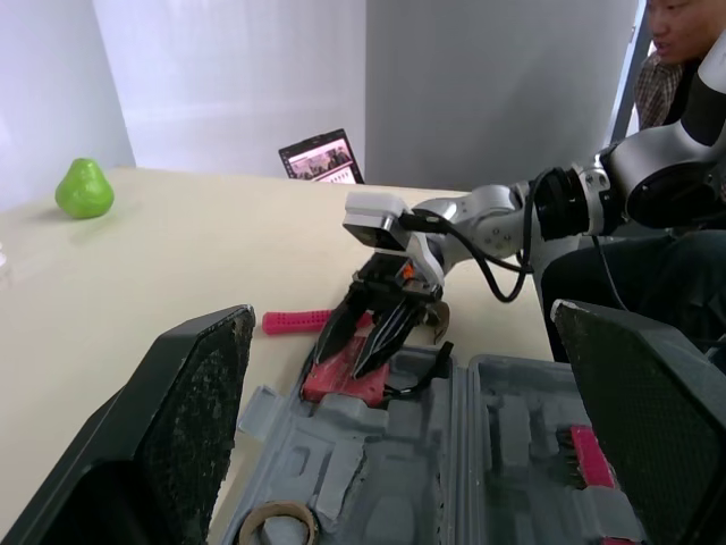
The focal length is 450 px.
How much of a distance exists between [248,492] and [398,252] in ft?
0.65

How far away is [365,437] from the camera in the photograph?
288 millimetres

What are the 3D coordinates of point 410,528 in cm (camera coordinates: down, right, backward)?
(13.2, 2.2, -22.9)

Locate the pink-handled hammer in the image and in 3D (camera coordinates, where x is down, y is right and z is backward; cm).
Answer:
[297, 321], at (4.4, -6.2, -40.0)

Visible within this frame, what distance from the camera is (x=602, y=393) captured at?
0.278 feet

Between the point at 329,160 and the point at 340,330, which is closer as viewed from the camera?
the point at 340,330

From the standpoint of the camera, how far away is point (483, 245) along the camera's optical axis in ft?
1.17

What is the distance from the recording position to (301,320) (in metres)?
0.40

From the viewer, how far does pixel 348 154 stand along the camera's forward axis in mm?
1110

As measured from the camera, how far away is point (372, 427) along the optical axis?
293 millimetres

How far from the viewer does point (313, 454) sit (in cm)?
27.6

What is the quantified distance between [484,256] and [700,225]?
155 mm

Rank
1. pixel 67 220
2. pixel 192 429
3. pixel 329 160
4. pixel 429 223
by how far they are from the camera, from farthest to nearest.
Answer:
pixel 329 160
pixel 67 220
pixel 429 223
pixel 192 429

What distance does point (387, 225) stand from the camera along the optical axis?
0.32 m

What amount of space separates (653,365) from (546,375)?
0.28 metres

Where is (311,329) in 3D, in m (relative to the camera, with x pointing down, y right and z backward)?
(0.051, -0.049, -0.398)

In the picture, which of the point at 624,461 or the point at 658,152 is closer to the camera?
the point at 624,461

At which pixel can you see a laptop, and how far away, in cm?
[321,157], 104.9 cm

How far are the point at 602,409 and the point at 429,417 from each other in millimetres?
219
